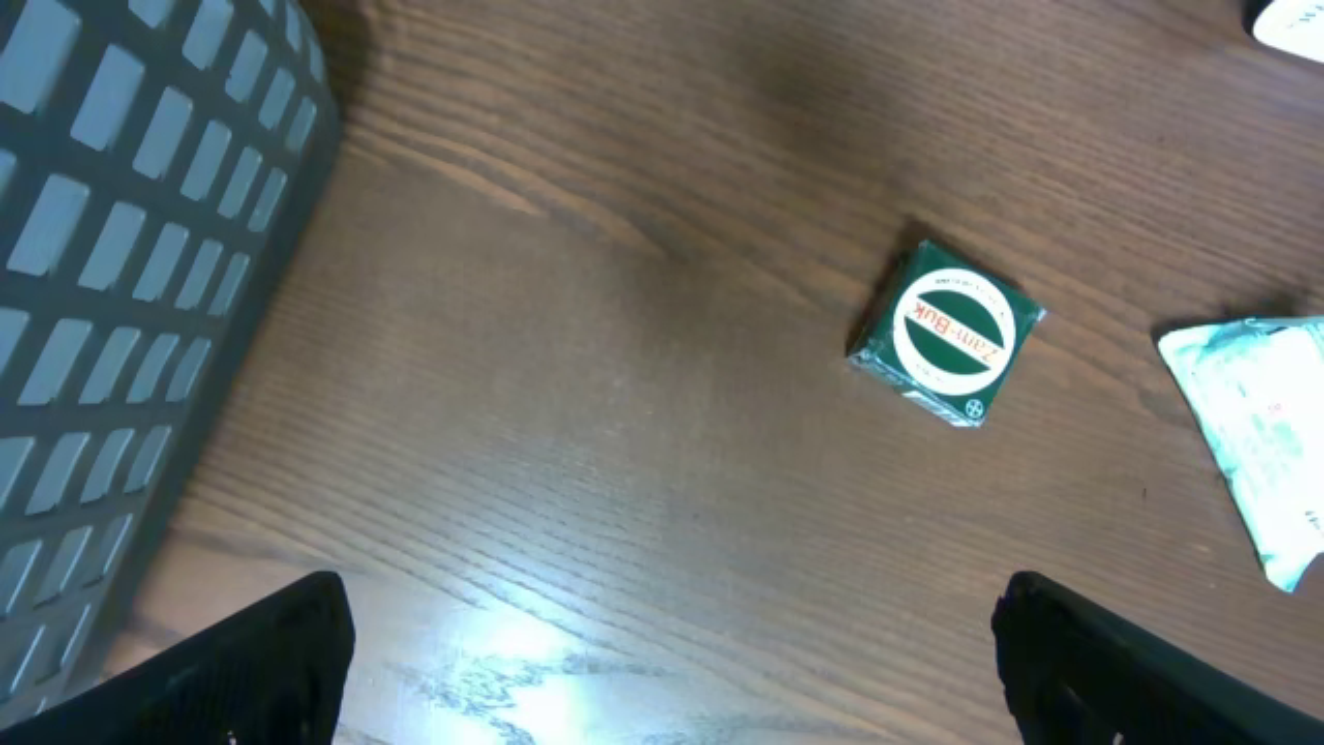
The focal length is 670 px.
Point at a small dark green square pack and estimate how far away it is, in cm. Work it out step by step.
Pixel: (940, 342)
Edges: (909, 399), (983, 274)
Span in pixels = √((983 - 909)² + (399 - 274)²) = 145 px
Physical span ≈ 6.5 cm
Distance = focal length × physical span / span in pixels = 670 × 6.5 / 145 = 30.0 cm
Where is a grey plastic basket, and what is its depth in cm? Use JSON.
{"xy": [172, 127], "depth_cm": 19.9}
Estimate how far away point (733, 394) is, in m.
0.319
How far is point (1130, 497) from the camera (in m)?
0.321
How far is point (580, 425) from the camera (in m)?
0.316
